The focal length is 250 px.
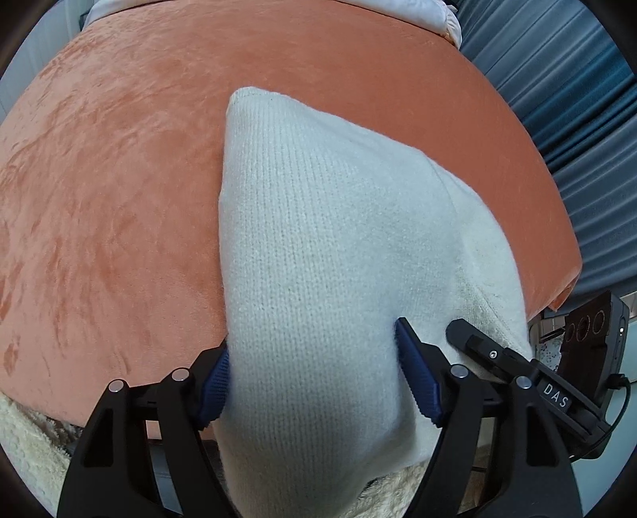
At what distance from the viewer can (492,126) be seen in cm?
50.7

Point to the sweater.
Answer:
(339, 247)

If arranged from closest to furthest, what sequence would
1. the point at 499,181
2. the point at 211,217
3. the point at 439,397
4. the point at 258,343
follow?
the point at 439,397, the point at 258,343, the point at 211,217, the point at 499,181

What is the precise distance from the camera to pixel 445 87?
1.551 feet

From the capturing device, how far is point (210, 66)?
0.810ft

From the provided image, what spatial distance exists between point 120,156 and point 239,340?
0.774 ft

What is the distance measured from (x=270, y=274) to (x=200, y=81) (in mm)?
306

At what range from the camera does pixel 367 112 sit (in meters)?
0.301

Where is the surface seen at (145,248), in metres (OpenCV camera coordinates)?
(-0.138, -0.010, 0.163)

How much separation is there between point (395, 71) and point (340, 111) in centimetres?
28.2

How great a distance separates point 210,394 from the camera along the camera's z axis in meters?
0.072

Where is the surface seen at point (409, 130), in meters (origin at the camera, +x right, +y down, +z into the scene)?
(0.141, -0.202, 0.323)

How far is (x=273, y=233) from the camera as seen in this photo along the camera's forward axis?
0.374 feet

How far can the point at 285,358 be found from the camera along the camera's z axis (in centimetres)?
9.1

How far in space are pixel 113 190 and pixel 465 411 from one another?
0.935 ft

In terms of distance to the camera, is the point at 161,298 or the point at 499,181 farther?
the point at 499,181

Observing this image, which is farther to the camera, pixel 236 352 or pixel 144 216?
pixel 144 216

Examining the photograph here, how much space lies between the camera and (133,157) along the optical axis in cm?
18.0
